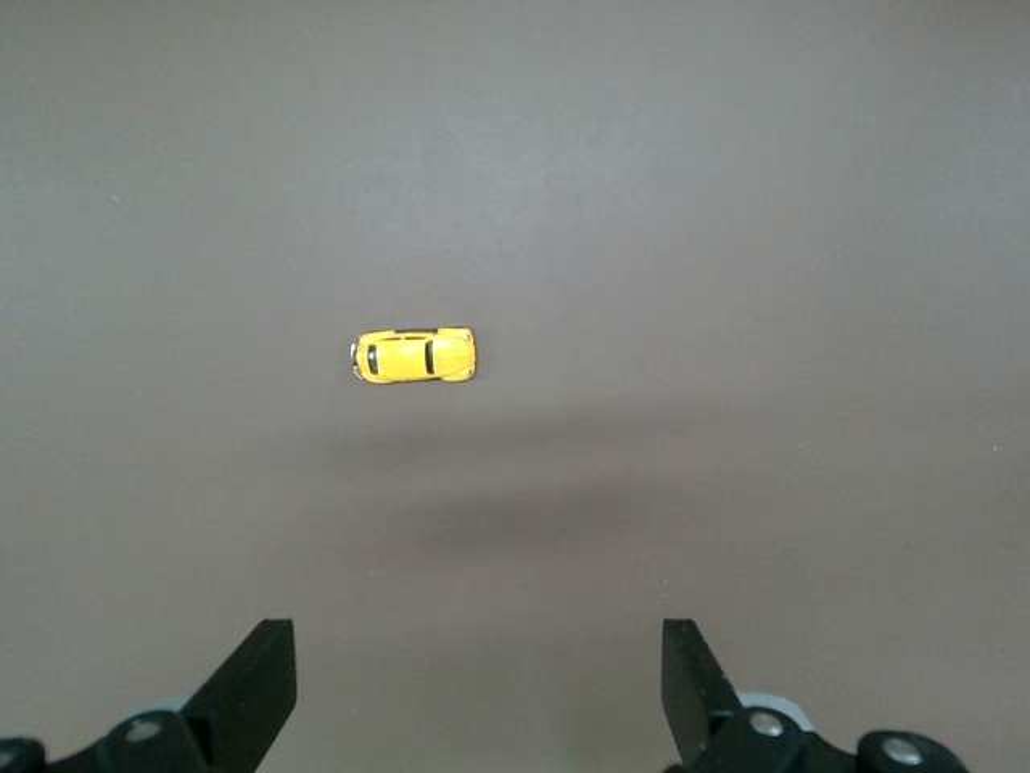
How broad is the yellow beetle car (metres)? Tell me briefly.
Just about 0.045 m.
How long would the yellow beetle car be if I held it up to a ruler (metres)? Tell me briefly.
Roughly 0.110 m.
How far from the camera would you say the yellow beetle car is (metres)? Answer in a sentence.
It's roughly 0.536 m from the lens.
